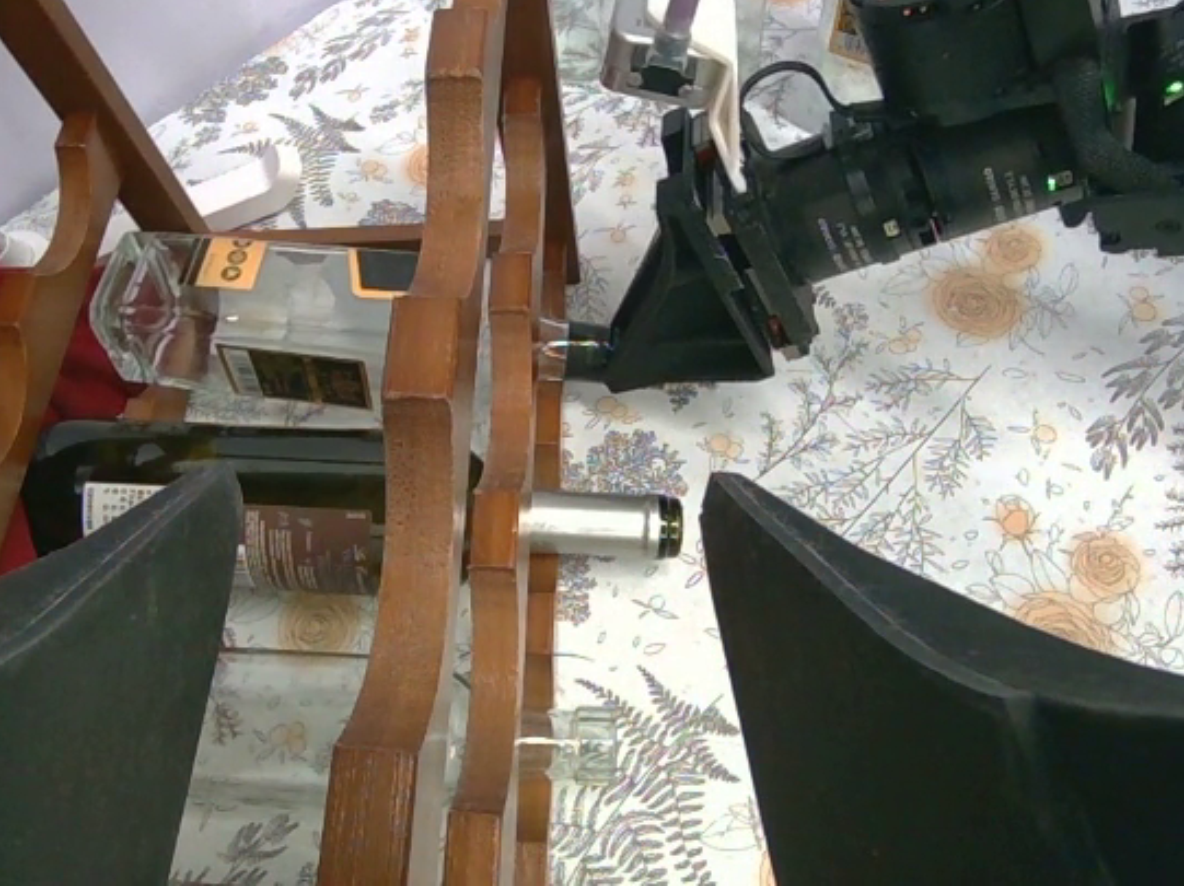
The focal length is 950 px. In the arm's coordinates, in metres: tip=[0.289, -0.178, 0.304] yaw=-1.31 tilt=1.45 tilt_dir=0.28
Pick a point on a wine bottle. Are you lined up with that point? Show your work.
Wine bottle: at (311, 471)
Spot straight below the gripper: (588, 777)
Error right in the picture ~ -0.112 m
Error up in the picture ~ 0.123 m
Picture right, in the arm's axes = (cos(yaw), sin(yaw)) = (cos(-1.31), sin(-1.31)) = (0.258, -0.966)
Picture up, in the arm's axes = (-sin(yaw), cos(yaw)) = (0.966, 0.258)
Move = error right * picture right + error up * picture up = -0.112 * (0.258, -0.966) + 0.123 * (0.966, 0.258) = (0.090, 0.140) m
Target = tip + move = (0.289, -0.178) + (0.090, 0.140) = (0.379, -0.038) m
Distance to move = sqrt(0.090**2 + 0.140**2) = 0.166 m
Lined up (within 0.02 m)? 0.166 >= 0.02, so no
